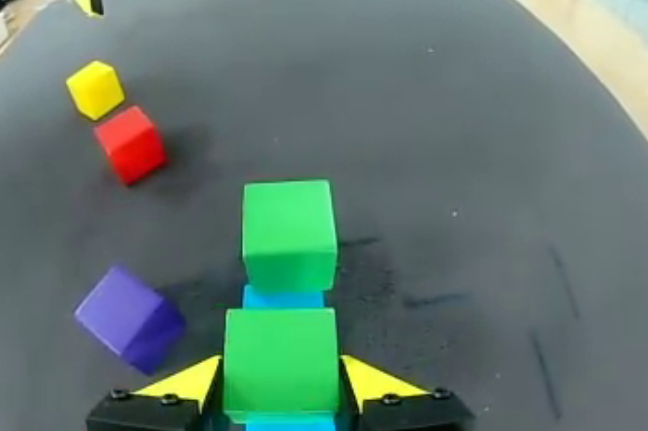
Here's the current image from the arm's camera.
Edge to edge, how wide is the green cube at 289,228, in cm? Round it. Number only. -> 3
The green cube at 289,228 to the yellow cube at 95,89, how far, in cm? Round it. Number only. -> 21
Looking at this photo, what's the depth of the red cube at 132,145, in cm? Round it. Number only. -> 20
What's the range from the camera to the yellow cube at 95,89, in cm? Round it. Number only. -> 25
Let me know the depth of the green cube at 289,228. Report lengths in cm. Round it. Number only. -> 13
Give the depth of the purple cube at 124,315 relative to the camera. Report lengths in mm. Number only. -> 139
